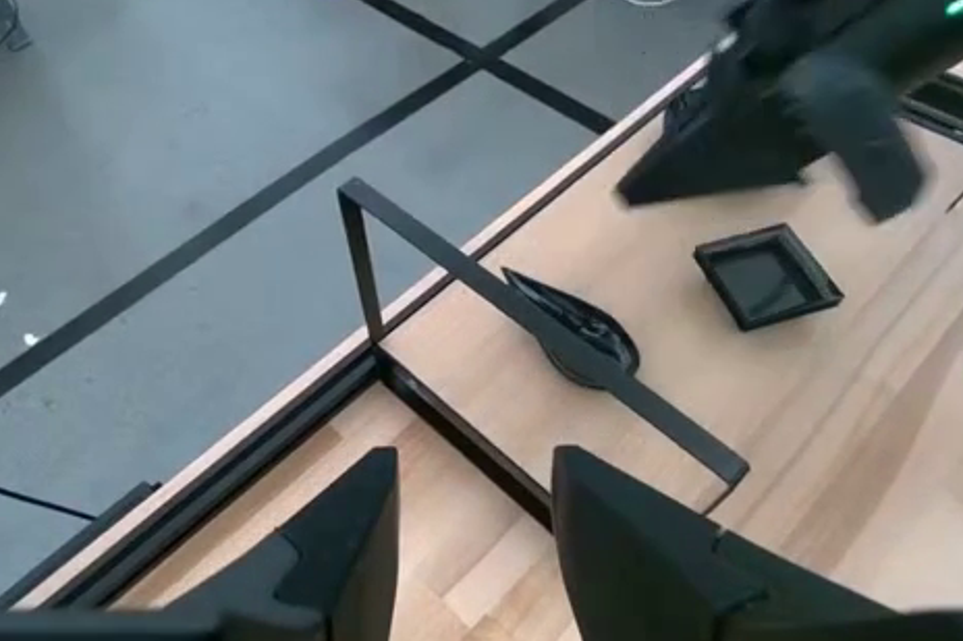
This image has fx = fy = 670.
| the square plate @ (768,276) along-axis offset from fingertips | 12 in |
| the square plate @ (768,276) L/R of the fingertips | right |
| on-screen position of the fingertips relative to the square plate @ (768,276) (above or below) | below |
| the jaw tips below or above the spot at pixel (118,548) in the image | above |
